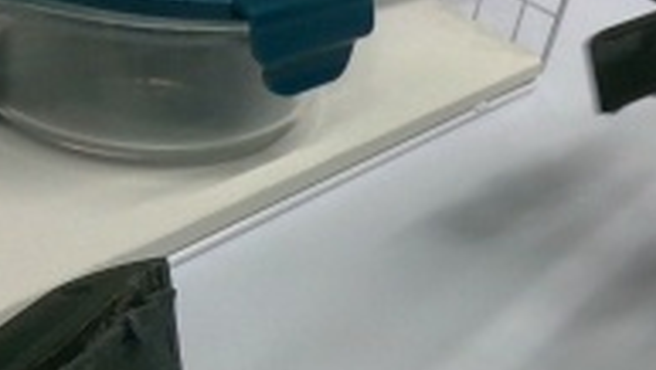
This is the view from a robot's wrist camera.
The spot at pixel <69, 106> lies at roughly 10 inches from the camera.
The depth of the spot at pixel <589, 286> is 10 inches.
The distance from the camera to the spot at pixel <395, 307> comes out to 10 inches.
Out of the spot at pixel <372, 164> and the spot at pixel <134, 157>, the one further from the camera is the spot at pixel <372, 164>.
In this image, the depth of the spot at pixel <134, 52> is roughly 9 inches.
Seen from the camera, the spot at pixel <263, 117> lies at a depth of 11 inches.
